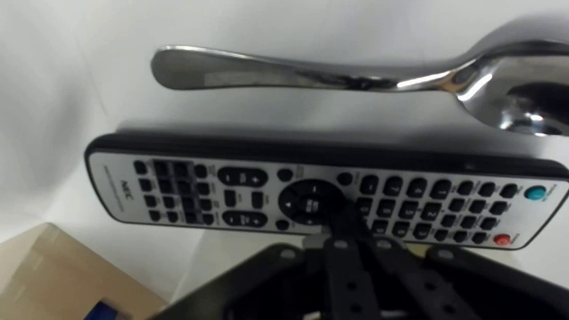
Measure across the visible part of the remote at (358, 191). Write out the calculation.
Physical size ~ 20.1 cm
Endpoints: (89, 173), (560, 206)
Size in the image = sqrt((560 - 89)**2 + (206 - 173)**2) = 472 px
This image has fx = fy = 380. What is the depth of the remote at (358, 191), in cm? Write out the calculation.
Depth = focal length * physical size / size in the image = 380 * 20.1 / 472 = 16.2 cm
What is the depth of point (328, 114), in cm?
15.4
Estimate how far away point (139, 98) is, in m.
0.155
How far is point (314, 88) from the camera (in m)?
0.146
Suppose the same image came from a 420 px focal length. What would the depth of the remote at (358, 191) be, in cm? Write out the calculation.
Depth = focal length * physical size / size in the image = 420 * 20.1 / 472 = 17.9 cm
